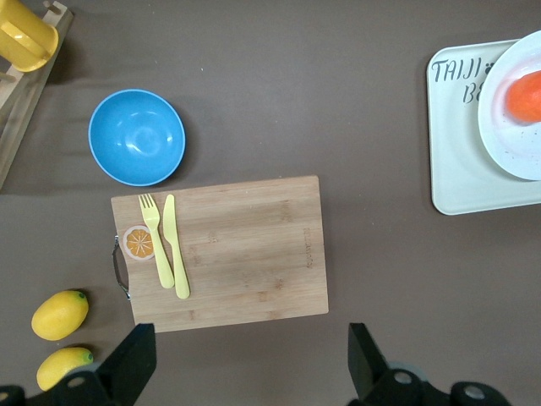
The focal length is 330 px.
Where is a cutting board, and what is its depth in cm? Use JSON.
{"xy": [250, 236], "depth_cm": 53.2}
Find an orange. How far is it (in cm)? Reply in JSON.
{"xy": [522, 101], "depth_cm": 48.9}
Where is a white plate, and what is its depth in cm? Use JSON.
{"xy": [511, 141], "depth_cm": 53.5}
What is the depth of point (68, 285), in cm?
54.4
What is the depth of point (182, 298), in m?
0.54
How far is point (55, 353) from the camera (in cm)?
52.9
